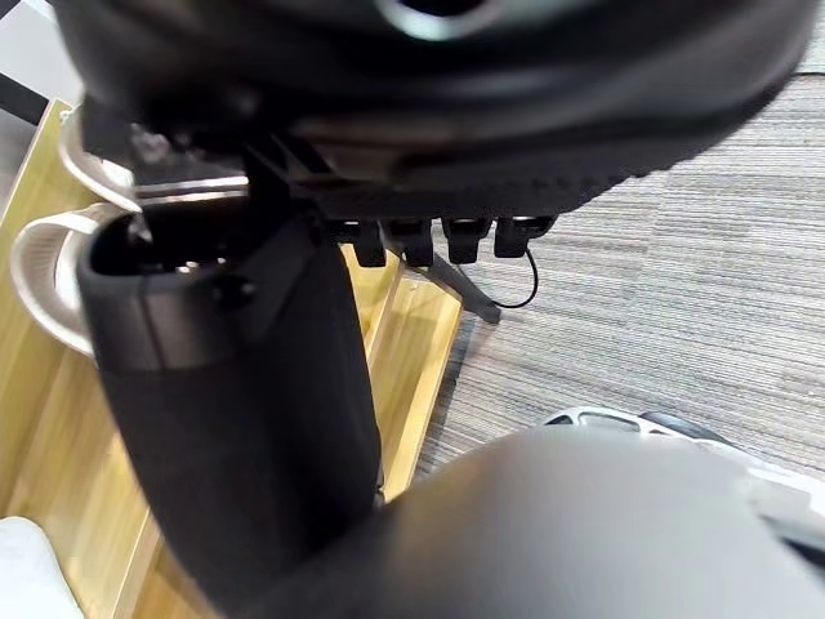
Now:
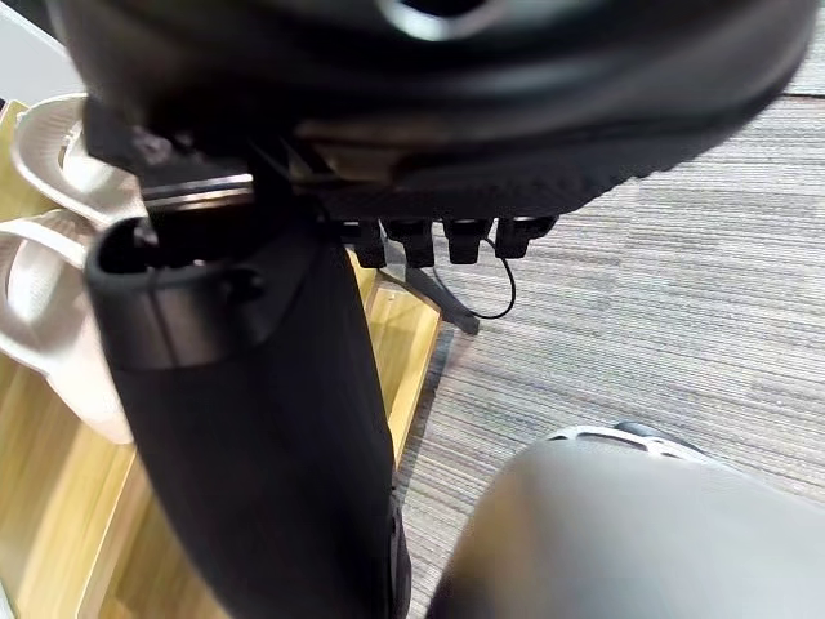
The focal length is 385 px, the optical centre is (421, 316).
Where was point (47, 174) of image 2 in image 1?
[89, 168]
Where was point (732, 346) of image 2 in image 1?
[763, 335]
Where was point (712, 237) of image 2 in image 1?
[743, 224]
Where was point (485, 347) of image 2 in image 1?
[507, 337]
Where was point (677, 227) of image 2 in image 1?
[707, 213]
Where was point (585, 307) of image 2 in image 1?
[610, 296]
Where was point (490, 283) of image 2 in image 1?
[512, 272]
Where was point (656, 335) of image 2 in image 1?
[683, 325]
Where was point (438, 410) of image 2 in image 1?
[459, 399]
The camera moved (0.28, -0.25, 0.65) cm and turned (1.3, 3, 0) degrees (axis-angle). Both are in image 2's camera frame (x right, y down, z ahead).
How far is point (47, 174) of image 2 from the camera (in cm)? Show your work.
In image 1: (89, 168)
Lens distortion: too large to triangulate
Depth by eye ≈ 24.5 cm
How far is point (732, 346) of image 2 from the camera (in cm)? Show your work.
In image 1: (763, 335)
Lens distortion: small
Without the rotation = (763, 335) rotated by (-1.3, -3, 0) degrees = (729, 343)
Parallax in x = 729 - 732 = -3 px, too small to triangulate
Depth by eye ≈ 47.6 cm
